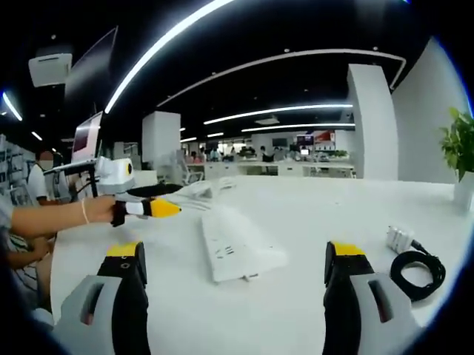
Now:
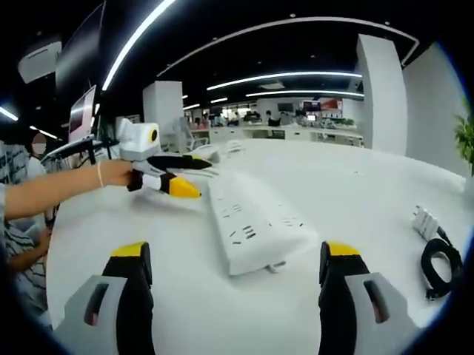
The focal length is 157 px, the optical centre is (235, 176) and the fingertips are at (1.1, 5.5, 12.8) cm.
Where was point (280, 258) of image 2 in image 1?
[254, 270]
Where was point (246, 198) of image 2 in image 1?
[230, 227]
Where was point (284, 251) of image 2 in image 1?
[257, 266]
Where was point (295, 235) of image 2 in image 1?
[266, 254]
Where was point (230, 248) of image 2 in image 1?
[215, 261]
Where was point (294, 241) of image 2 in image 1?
[265, 259]
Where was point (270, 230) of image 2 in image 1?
[245, 249]
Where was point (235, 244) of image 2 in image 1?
[219, 258]
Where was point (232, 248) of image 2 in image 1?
[216, 261]
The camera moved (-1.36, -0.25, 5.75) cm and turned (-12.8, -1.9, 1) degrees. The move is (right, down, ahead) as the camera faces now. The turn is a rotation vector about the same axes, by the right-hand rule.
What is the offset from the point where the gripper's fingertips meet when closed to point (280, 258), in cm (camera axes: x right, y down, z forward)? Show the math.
Same point in image 1: (254, 270)
Lens distortion: too large to triangulate
Depth by eye ≈ 13.7 cm
Right of the camera ≈ 4.5 cm
Down from the camera ≈ 8.2 cm
Offset = (right, down, depth) - fingertips = (4.5, 8.2, 13.7) - (1.1, 5.5, 12.8) = (3.4, 2.7, 0.9) cm
Between the fingers? no
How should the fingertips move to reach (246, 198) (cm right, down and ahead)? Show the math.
Same point in image 1: (230, 227)
Lens distortion: small
With the camera's turn undone = (230, 227) rotated by (12.8, 1.9, -1) degrees = (236, 190)
Parallax in x = 236 - 246 = -10 px
Pixels from centre = 236 - 235 = 1 px
Depth = (focal length × move right - pixels from centre × move ahead) / parallax = (157 × (-1.36) - 1 × 5.75) / (-10) = (-213.52 - 5.75) / (-10) = -219.27 / (-10) = 21.9 cm
Right of the camera = (x - centre x) × depth / focal length = (246 - 235) × 21.9 / 157 = 1.5 cm
Down from the camera = (y - centre y) × depth / focal length = (198 - 176) × 21.9 / 157 = 3.1 cm
Offset = (right, down, depth) - fingertips = (1.5, 3.1, 21.9) - (1.1, 5.5, 12.8) = (0.4, -2.4, 9.1) cm
Between the fingers? no
